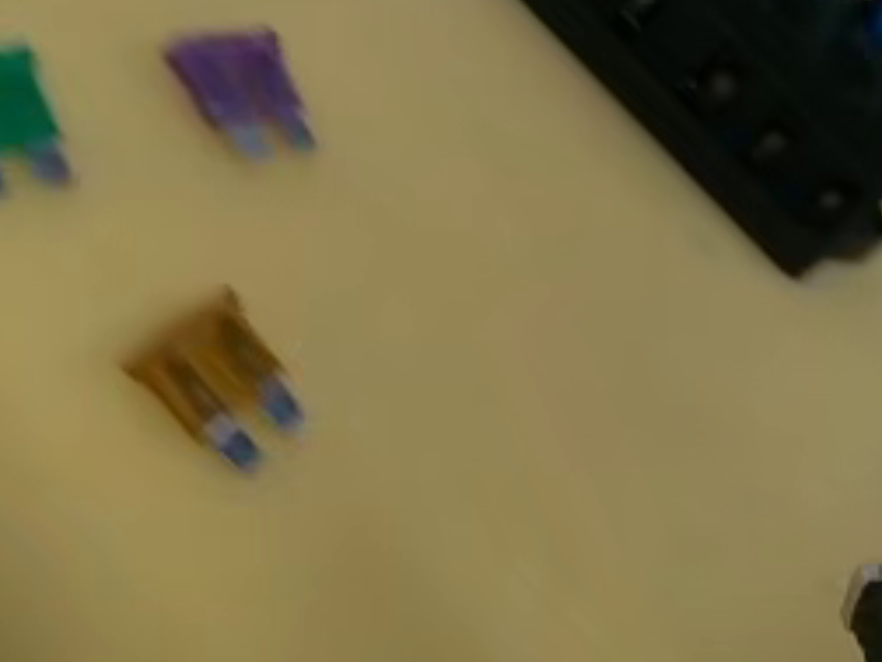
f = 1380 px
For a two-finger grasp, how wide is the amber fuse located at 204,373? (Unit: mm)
~18 mm
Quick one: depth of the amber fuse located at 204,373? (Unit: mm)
~166 mm
